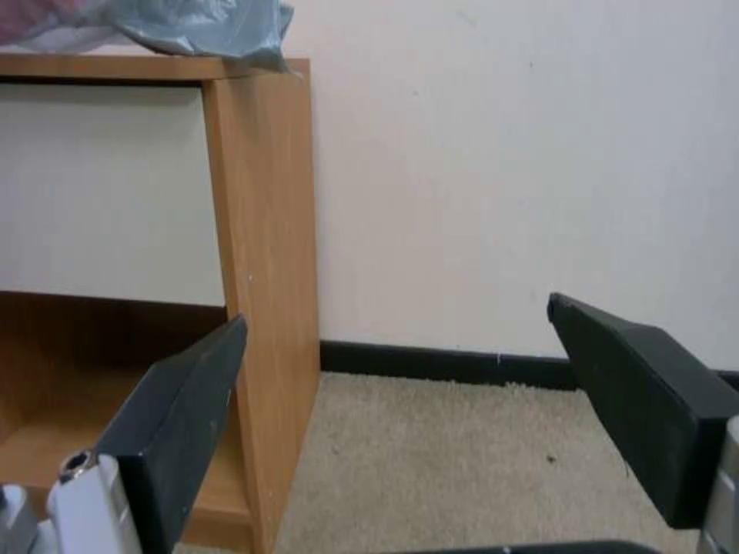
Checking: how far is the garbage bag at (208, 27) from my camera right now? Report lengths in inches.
13.0
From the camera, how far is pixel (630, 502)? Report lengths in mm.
569
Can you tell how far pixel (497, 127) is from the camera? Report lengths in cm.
62.7
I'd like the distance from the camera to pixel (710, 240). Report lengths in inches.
26.2
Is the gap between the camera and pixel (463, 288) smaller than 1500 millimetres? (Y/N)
Y
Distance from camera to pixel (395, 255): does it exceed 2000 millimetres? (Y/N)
N
